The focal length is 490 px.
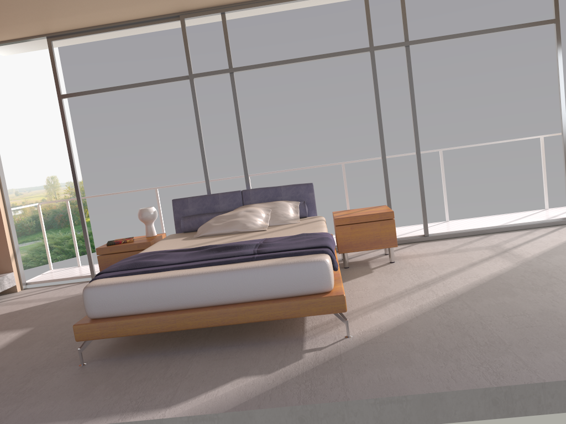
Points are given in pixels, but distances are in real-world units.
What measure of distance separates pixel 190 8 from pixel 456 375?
5.00 m

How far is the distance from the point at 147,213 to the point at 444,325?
3.58 metres

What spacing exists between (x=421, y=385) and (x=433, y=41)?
4.43m

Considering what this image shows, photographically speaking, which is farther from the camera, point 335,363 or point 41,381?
point 41,381

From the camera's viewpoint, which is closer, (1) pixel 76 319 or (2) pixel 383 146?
(1) pixel 76 319

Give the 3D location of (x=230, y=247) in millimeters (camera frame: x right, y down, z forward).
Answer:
(-422, 283, 3958)

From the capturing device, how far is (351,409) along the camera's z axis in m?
2.57

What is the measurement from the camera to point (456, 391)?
2519 mm

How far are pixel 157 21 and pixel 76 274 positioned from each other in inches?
137

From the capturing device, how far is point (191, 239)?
199 inches

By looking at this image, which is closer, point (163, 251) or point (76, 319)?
point (163, 251)

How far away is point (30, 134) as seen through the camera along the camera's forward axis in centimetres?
2250

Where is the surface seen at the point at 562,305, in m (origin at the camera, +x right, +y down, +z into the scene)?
(1.97, 0.66, 3.46)

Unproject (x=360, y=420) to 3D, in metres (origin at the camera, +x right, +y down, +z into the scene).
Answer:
(0.40, 1.10, 2.57)

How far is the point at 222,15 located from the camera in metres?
5.92

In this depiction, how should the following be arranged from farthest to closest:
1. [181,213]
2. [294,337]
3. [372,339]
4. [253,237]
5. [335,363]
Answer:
[181,213] > [253,237] > [294,337] > [372,339] > [335,363]

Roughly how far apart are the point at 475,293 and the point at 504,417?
154 cm

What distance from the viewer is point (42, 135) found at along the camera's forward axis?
75.1ft

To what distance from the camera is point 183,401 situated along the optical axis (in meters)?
2.80

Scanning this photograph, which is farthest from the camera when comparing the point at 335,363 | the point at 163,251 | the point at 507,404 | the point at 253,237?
the point at 253,237

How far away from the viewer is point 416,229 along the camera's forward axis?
21.5 ft

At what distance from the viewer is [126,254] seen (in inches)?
212

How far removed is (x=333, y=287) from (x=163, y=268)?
129cm
